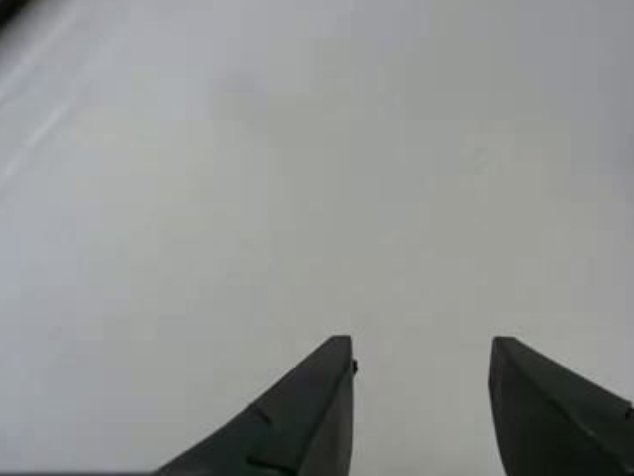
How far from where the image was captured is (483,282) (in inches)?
9.59

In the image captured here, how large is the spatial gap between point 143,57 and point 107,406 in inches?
8.24

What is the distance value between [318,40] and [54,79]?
16.1cm

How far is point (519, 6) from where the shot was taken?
320mm

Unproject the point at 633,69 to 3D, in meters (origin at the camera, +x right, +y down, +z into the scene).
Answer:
(0.169, -0.090, 0.284)

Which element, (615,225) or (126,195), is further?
(126,195)

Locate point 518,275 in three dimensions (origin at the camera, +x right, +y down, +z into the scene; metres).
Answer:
(0.091, 0.017, 0.242)

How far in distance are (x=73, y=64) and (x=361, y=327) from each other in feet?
0.820

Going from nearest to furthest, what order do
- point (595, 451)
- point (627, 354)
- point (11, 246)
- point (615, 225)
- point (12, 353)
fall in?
point (595, 451), point (627, 354), point (615, 225), point (12, 353), point (11, 246)

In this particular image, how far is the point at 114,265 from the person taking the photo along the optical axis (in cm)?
28.6

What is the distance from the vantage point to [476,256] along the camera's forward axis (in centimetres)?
25.0

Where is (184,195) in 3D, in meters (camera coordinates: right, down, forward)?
(-0.067, -0.022, 0.298)

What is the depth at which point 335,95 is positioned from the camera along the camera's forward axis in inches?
12.28

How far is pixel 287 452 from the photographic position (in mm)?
62

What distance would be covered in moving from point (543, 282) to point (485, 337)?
37 mm

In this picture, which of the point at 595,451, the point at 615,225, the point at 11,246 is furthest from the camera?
the point at 11,246

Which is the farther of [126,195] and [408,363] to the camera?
[126,195]

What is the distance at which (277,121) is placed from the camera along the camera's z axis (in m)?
0.310

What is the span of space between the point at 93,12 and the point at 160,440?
0.281 meters

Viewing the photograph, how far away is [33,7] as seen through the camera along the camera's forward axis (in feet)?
1.298

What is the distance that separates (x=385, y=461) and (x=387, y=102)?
0.606 feet

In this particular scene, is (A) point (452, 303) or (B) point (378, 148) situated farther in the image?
(B) point (378, 148)

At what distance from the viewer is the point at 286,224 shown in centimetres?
27.8
